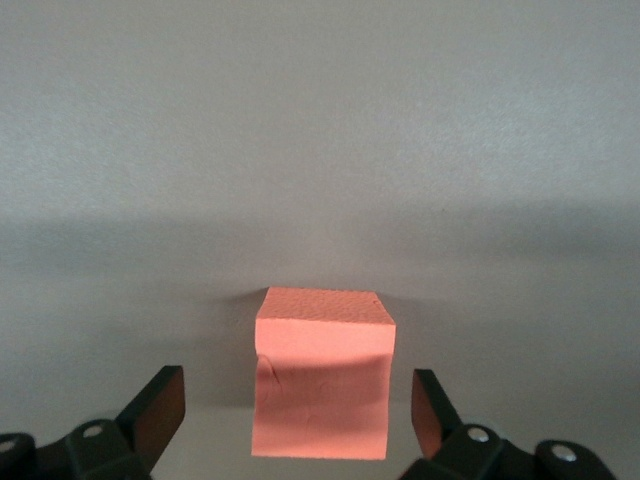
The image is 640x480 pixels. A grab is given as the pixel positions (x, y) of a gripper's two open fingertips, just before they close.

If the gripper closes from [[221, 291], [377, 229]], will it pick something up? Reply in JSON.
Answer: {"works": false, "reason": "slips"}

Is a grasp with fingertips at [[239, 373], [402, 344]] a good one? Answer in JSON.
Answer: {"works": true}

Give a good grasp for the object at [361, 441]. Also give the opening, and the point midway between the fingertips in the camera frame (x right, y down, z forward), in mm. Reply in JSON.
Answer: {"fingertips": [[240, 358], [400, 364]], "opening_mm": 79, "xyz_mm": [-1, 58, 191]}

